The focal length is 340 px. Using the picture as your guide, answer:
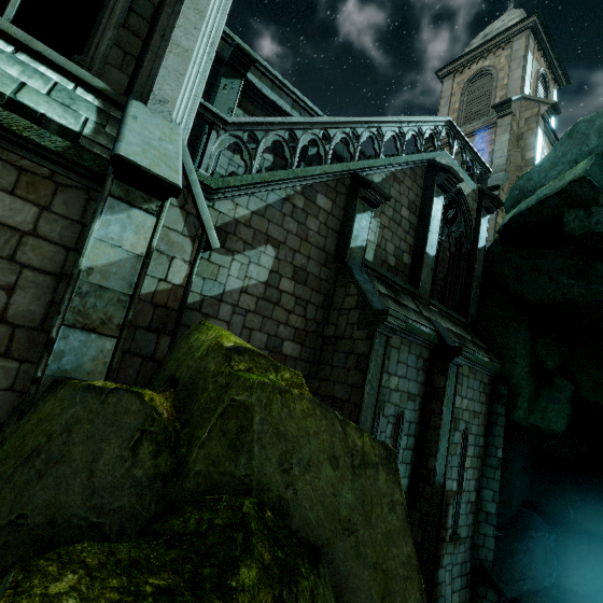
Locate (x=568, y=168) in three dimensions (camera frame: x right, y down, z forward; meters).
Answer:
(7.09, -3.54, 9.62)

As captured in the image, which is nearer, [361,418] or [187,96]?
[187,96]

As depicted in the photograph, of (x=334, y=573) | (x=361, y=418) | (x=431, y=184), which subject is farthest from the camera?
(x=431, y=184)

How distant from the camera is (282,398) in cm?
301

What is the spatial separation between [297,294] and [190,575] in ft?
20.7

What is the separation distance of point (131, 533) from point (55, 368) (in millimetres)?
2007

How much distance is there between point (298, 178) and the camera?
7818mm

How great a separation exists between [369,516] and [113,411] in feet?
7.65

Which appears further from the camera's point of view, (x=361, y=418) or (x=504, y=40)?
(x=504, y=40)

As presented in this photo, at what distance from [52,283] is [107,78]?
320 cm

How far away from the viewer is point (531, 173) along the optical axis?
10.9 metres

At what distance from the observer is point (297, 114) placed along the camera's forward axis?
11.1m

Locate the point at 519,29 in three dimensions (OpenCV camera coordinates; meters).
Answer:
(12.06, -15.07, 20.11)

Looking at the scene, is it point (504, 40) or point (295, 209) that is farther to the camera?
point (504, 40)

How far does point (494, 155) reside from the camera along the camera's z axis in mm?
18006

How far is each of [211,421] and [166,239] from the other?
3.46 meters

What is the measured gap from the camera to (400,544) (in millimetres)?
2938

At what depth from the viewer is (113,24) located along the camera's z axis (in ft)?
16.0

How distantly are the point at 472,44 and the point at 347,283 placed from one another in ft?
81.7

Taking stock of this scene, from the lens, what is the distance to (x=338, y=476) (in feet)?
9.44

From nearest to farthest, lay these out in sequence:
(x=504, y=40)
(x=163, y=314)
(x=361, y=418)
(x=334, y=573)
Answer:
(x=334, y=573), (x=163, y=314), (x=361, y=418), (x=504, y=40)

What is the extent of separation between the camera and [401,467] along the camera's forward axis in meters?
8.37

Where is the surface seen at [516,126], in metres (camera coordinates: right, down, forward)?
(10.88, -8.88, 18.27)
